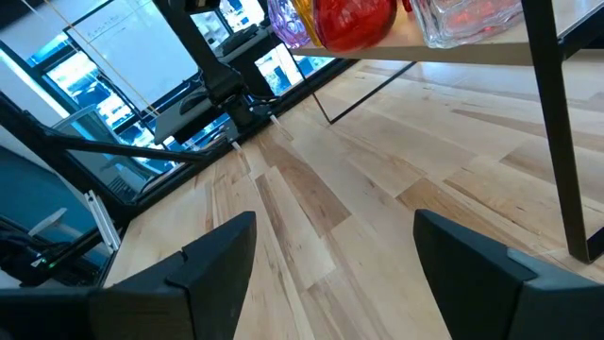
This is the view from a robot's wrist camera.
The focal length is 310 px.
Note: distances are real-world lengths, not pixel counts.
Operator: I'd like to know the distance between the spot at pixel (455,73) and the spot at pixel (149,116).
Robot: 327.9 centimeters.
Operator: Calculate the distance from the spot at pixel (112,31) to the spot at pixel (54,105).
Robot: 88.9 centimeters.
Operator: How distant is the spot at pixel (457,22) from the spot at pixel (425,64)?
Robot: 39.6 centimeters.
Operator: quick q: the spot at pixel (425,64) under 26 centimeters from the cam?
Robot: No.
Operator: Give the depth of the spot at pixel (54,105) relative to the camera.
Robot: 284.0 centimeters.
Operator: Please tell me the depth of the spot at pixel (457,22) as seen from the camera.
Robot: 16.7 centimeters.
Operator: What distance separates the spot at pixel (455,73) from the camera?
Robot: 45.2 centimeters.
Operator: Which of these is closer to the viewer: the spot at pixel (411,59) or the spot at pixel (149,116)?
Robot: The spot at pixel (411,59).
